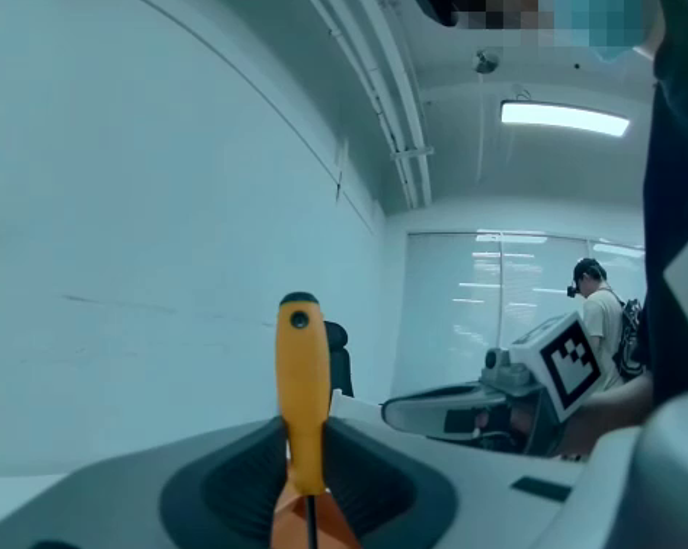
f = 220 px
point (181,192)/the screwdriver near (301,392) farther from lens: Point (181,192)
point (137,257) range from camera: 44.4 centimetres
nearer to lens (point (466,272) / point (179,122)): Point (179,122)
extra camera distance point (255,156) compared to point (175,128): 33.5 centimetres
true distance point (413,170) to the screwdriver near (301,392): 257.0 centimetres
